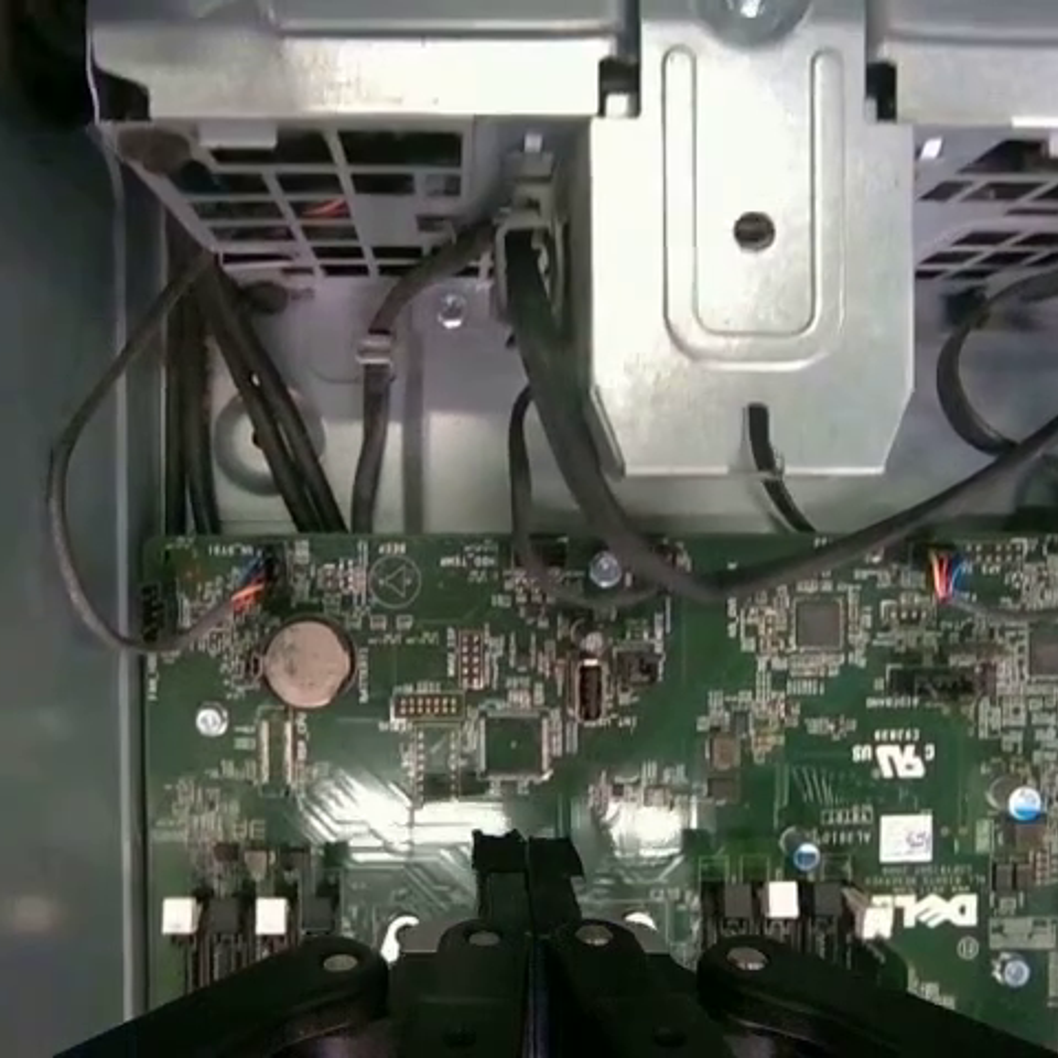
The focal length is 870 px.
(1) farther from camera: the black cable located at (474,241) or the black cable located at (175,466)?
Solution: The black cable located at (175,466) is deeper.
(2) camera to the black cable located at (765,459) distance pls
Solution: 12.9 cm.
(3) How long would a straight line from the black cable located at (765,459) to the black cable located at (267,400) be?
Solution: ~13.2 cm
